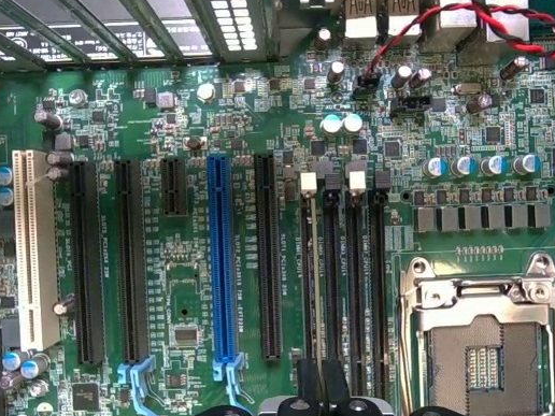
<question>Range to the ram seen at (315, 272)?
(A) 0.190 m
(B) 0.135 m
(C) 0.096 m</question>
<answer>A</answer>
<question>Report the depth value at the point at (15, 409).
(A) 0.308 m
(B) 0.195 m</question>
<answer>B</answer>
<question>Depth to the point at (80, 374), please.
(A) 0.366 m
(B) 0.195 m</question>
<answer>B</answer>
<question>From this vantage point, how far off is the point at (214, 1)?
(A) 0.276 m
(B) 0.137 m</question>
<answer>B</answer>
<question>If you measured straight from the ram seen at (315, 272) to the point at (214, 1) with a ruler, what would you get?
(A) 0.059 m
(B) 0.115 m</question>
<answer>B</answer>
